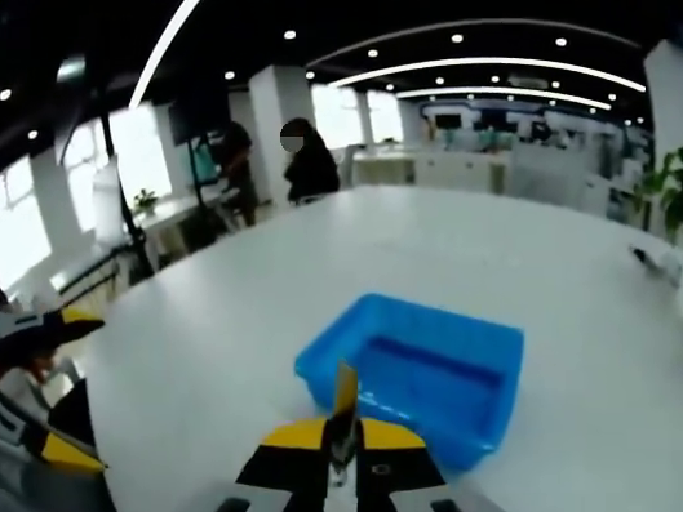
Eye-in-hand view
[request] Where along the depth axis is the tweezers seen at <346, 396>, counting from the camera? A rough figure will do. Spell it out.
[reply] eight centimetres
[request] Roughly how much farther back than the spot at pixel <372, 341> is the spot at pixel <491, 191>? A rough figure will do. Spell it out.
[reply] two hundred centimetres
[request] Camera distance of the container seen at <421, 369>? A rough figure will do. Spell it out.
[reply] twenty-five centimetres
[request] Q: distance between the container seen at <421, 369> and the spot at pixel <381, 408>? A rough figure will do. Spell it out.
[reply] nine centimetres
